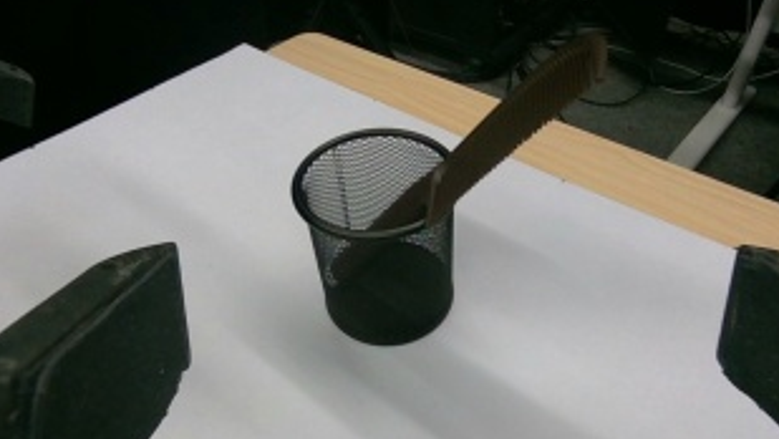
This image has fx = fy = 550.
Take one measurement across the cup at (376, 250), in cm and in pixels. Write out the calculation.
Real size ≈ 12.6 cm
Endpoints: (367, 129), (383, 343)
Size in pixels = √((383 − 367)² + (343 − 129)²) = 215 px
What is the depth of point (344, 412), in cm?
30.1
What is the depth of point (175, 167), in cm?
46.4
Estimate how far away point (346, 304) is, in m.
0.312
